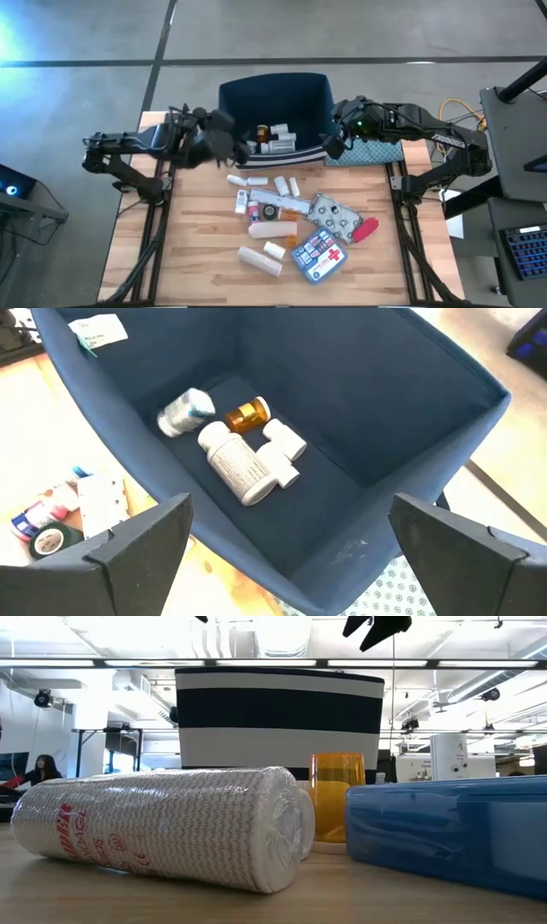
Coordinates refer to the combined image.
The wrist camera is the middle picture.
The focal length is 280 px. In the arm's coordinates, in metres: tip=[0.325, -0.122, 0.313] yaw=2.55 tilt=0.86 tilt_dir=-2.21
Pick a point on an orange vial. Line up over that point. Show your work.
Orange vial: pixel (248, 412)
Where the gripper would land: (266, 583)
Error right in the image ≈ -0.035 m
Error up in the image ≈ 0.258 m
Image right, in the arm's axes = (cos(yaw), sin(yaw)) = (cos(2.55), sin(2.55)) = (-0.830, 0.558)
Image up, in the arm's axes = (-sin(yaw), cos(yaw)) = (-0.558, -0.830)
Move = error right * image right + error up * image up = -0.035 * (-0.830, 0.558) + 0.258 * (-0.558, -0.830) = (-0.115, -0.234) m
Target = tip + move = (0.325, -0.122) + (-0.115, -0.234) = (0.210, -0.356) m
Length of the move = sqrt((-0.115)^2 + (-0.234)^2) = 0.261 m
Lined up to begin with (within 0.02 m)? 0.261 >= 0.02, so no
